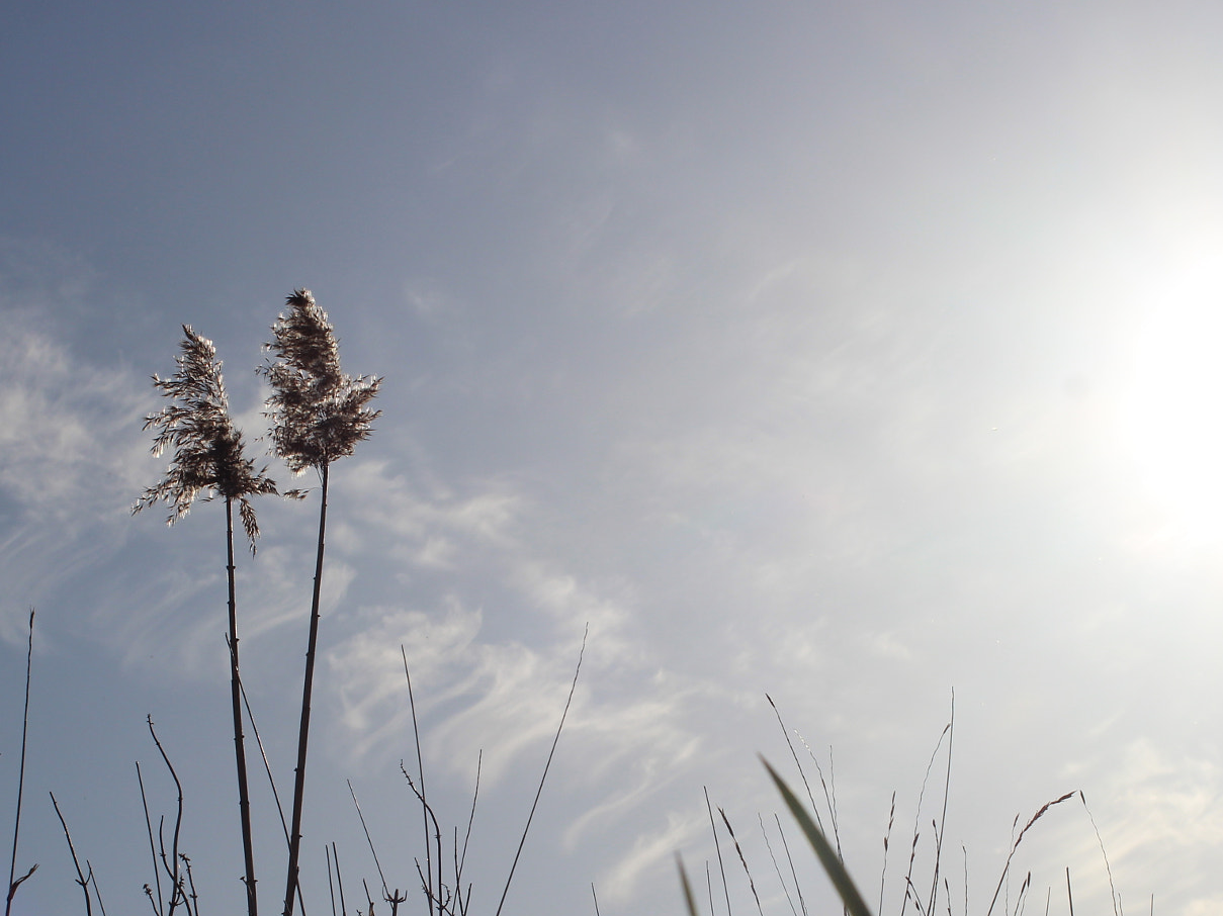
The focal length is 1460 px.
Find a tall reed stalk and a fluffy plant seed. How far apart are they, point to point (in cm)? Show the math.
Tall reed stalk: at (309, 444), depth ≈ 149.5 cm
Fluffy plant seed: at (200, 440), depth ≈ 156.7 cm
Difference across the image ≈ 13.3 cm
Depth difference = 156.7 - 149.5 = 7.2 cm
Straight-line distance = √(difference across the image² + depth difference²) = √(13.3² + 7.2²) = 15.1 cm
